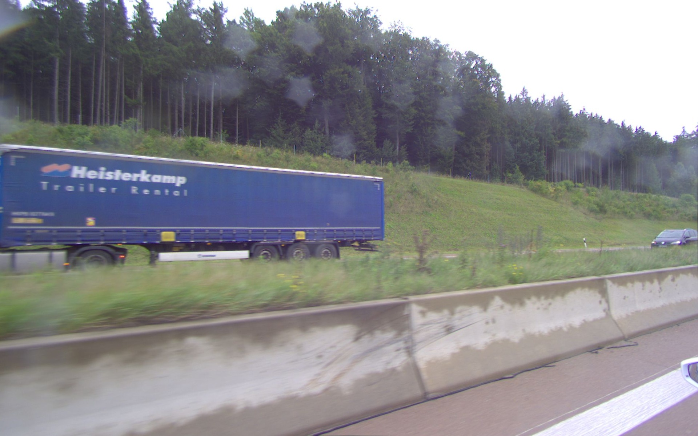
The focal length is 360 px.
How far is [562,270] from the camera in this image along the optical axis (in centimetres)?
494

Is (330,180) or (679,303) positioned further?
(330,180)

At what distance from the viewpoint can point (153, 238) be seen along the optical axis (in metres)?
12.3

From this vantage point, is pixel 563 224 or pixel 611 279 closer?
pixel 611 279

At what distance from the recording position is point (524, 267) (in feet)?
15.5

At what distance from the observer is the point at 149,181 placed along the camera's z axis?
40.6 feet

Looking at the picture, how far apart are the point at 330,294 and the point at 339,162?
49.2 m

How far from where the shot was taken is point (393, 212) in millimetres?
17682

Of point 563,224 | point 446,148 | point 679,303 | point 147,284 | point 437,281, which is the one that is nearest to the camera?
point 147,284

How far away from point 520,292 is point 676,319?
366 cm

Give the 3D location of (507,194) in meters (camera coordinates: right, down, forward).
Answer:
(25.92, -4.09, 59.51)

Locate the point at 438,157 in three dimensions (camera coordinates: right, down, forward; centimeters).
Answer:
(1669, -1158, 6841)

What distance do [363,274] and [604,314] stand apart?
3.50 meters

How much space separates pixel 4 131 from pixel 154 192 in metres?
31.5

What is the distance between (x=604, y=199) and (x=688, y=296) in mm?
81124

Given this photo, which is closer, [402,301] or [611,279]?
[402,301]

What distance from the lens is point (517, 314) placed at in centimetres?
401

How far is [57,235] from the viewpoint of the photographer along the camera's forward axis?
11.0 metres

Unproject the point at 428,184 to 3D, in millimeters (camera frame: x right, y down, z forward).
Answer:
(11536, -5199, 53448)

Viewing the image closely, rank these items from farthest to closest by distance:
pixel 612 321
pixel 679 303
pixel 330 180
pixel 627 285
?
pixel 330 180
pixel 679 303
pixel 627 285
pixel 612 321

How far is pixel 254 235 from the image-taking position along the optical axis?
14.1 metres

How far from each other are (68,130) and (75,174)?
30.0 m

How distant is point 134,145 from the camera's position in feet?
109
